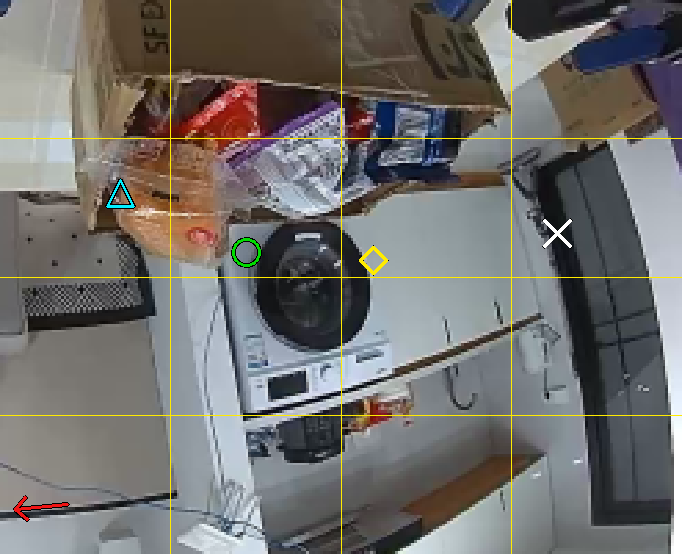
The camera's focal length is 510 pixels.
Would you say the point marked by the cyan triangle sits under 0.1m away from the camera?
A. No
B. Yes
A. No
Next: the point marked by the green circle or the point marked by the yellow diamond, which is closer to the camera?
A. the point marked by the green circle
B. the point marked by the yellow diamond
A. the point marked by the green circle
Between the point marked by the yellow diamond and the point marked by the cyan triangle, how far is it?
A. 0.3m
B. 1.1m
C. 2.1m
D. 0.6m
C. 2.1m
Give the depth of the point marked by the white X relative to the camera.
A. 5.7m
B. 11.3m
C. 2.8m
C. 2.8m
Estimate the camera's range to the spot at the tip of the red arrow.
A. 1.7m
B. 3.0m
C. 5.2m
A. 1.7m
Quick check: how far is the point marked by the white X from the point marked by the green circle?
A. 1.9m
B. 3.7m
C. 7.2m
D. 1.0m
A. 1.9m
